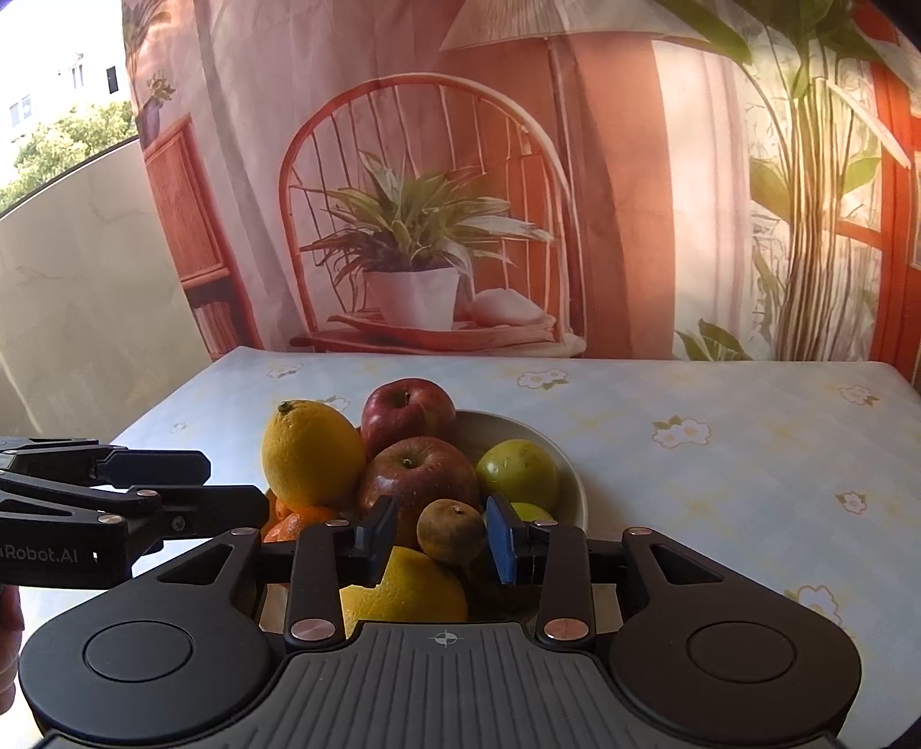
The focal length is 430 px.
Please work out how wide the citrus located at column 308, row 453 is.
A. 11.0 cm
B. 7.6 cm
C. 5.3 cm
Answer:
C. 5.3 cm
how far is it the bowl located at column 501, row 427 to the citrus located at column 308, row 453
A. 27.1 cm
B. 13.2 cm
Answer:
B. 13.2 cm
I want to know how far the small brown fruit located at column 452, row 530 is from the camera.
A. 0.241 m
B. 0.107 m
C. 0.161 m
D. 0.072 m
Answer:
C. 0.161 m
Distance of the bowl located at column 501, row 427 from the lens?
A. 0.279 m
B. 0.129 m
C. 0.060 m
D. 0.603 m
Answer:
A. 0.279 m
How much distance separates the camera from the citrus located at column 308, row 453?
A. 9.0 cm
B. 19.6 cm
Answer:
B. 19.6 cm
